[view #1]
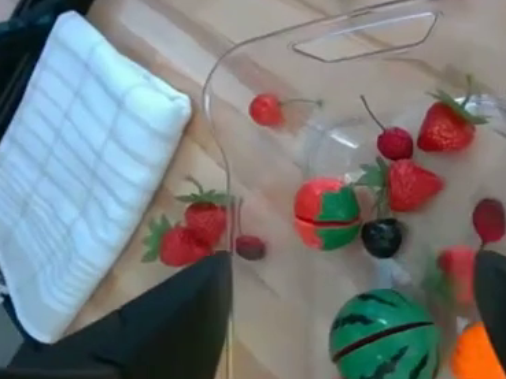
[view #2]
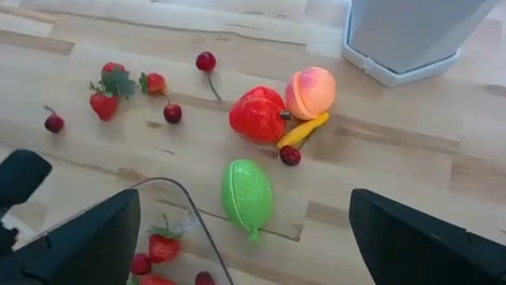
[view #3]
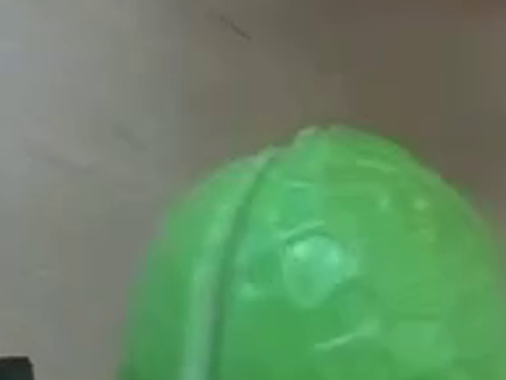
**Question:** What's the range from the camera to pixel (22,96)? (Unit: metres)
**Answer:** About 0.12 m from the camera.

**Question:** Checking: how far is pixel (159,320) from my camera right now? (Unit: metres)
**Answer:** It's roughly 0.09 m from the lens.

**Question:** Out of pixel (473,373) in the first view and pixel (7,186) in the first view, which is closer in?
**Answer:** pixel (473,373) in the first view

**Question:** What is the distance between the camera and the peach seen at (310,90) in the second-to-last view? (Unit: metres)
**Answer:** Roughly 0.37 m.

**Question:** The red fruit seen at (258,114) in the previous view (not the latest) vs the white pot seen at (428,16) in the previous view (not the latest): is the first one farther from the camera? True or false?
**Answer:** True

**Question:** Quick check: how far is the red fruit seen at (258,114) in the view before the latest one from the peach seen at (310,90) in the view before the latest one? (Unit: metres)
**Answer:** 0.06 m or so.

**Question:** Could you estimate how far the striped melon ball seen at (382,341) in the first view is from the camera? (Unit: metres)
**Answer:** 0.22 m.

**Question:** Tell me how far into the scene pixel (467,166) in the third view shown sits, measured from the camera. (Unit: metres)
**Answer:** Roughly 0.12 m.

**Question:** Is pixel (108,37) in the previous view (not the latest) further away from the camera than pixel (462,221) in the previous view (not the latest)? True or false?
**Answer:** True

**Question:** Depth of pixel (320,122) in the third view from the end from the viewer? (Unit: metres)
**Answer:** I'd say 0.32 m.

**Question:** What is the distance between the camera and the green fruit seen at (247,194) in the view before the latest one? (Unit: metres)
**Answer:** The depth is 0.34 m.

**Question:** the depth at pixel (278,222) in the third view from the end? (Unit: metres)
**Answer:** I'd estimate 0.33 m.

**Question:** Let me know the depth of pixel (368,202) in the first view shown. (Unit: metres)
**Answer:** Looks like 0.29 m.

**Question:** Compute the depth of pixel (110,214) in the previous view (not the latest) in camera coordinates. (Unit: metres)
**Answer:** Approximately 0.08 m.

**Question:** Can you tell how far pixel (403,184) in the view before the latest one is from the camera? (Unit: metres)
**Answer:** Pixel (403,184) in the view before the latest one sits about 0.37 m away.

